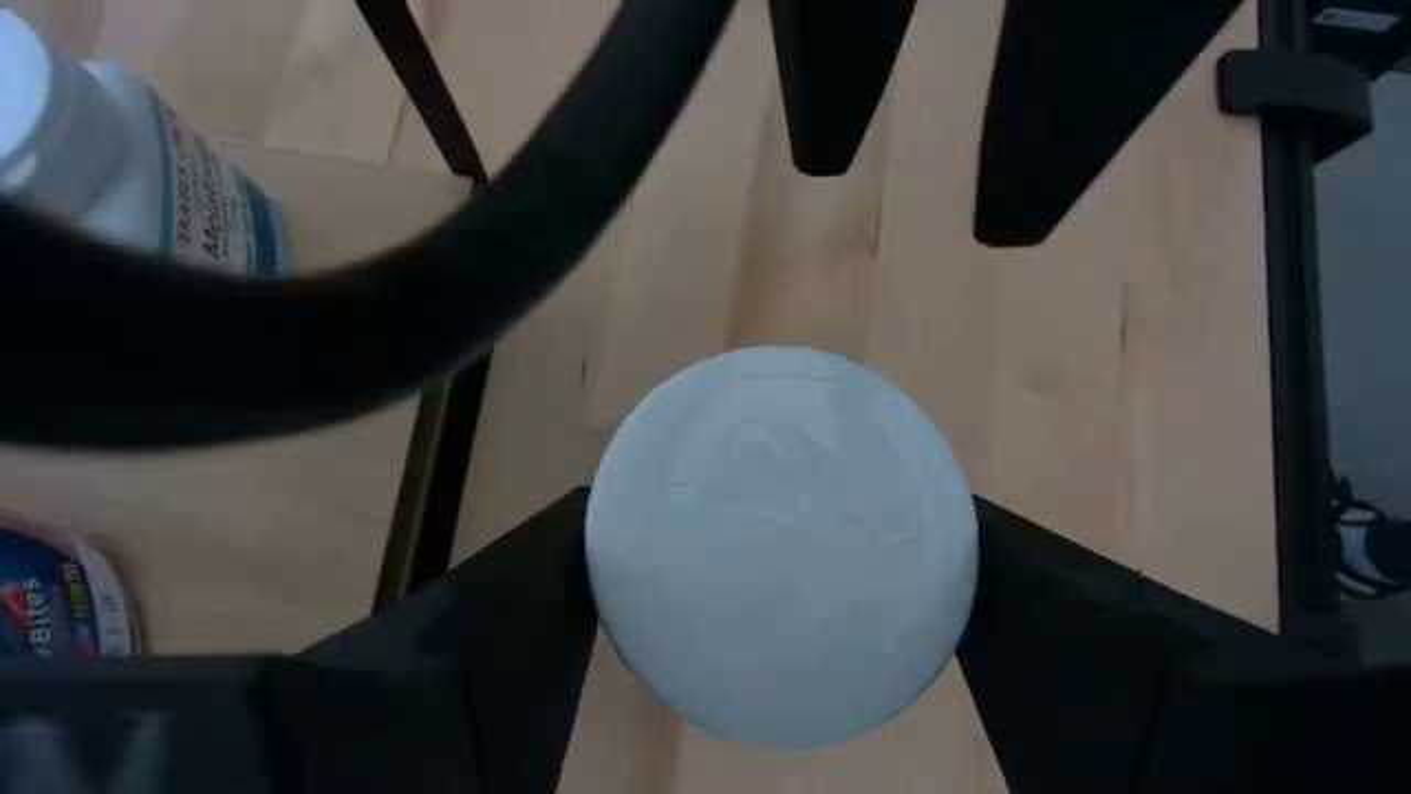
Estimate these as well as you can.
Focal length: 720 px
Operator: Dragging the bottle at pixel (111, 166) to the right in the image: toward the centre or away from the centre?
Robot: toward the centre
Operator: To get the bottle at pixel (111, 166) out of the picture by the longest sideways route, do I slide it left or right?
Robot: right
Operator: Imagine walking toward the camera from a point far beyond both objects along its line of sight. Which would you reach first, the bottle at pixel (111, 166) or the round white cap at pixel (785, 543)?
Robot: the bottle
